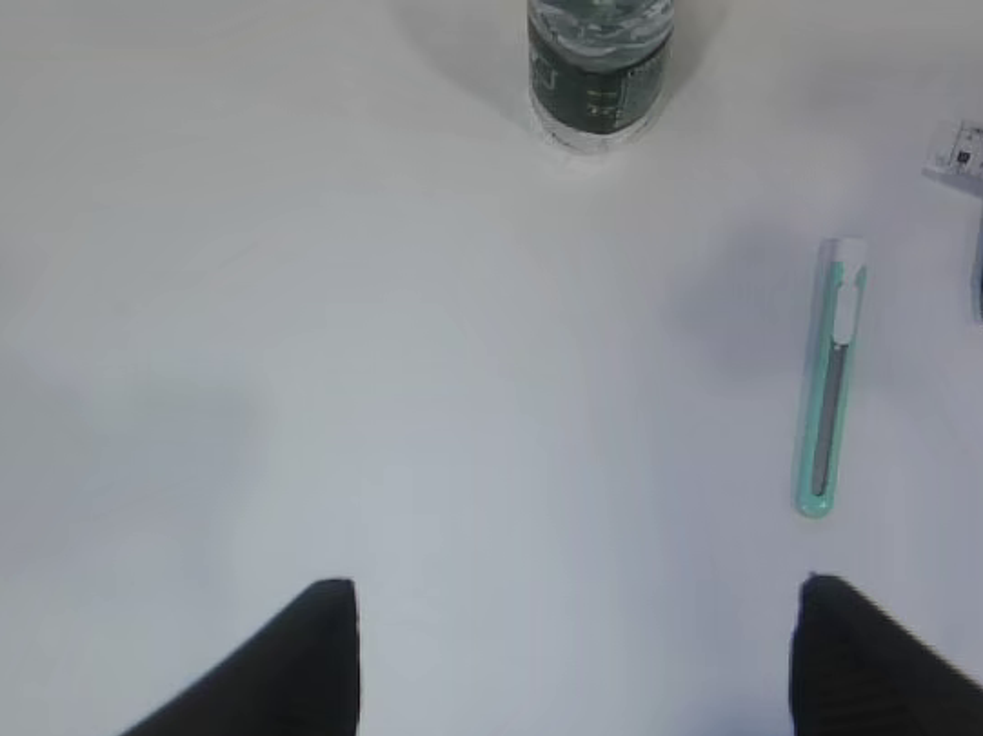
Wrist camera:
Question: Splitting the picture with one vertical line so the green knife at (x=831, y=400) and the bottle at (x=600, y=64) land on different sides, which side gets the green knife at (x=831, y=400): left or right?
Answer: right

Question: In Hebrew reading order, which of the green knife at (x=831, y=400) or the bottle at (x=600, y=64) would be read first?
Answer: the green knife

